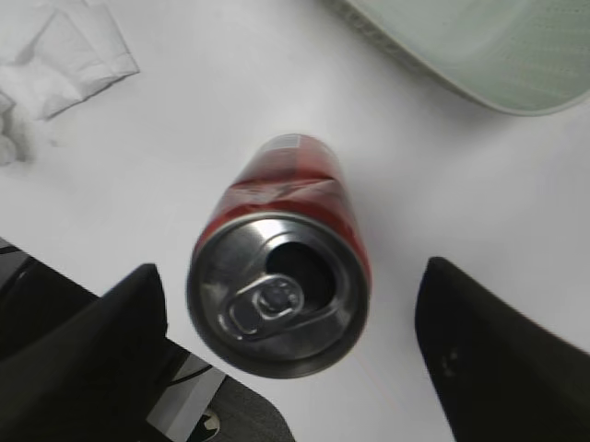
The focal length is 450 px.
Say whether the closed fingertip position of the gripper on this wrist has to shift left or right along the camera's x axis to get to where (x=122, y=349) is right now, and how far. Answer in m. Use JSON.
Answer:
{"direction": "left", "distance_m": 0.035}

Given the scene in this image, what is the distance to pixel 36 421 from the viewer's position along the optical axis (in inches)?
2.49

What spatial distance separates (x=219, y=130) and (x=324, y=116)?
0.199 feet

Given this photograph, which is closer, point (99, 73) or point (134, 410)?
point (134, 410)

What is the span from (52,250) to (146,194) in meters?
0.07

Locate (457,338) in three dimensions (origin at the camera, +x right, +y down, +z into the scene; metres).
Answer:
(0.034, 0.029, 0.097)

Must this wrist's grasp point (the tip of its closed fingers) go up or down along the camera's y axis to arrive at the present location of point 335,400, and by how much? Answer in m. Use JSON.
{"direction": "down", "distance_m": 0.107}

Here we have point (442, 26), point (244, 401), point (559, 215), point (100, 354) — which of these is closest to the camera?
point (100, 354)

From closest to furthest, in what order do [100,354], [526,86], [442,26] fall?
[100,354]
[526,86]
[442,26]

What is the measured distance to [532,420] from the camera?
0.226ft

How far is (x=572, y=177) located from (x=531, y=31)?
0.283 feet

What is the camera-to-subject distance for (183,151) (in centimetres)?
26.4

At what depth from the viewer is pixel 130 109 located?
0.851 feet

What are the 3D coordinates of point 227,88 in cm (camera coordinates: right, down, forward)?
(-3.9, -6.4, 25.2)

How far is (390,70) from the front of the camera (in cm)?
24.3

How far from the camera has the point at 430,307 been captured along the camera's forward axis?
11.0 cm

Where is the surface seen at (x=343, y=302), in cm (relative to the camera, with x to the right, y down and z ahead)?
(1.3, 2.8, 13.1)

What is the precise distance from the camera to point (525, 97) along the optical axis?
185 mm

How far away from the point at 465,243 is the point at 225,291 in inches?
7.21

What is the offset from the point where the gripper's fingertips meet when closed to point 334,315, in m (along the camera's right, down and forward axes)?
(0.012, 0.007, 0.010)

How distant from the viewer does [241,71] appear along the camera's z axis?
24.9 centimetres

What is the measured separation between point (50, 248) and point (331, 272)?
231 mm

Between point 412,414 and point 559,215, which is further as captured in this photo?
point 412,414

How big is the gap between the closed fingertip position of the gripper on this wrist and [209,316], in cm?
2.8

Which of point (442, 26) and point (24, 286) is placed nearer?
point (442, 26)

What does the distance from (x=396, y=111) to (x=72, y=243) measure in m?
0.21

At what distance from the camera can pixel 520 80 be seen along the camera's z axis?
0.653 feet
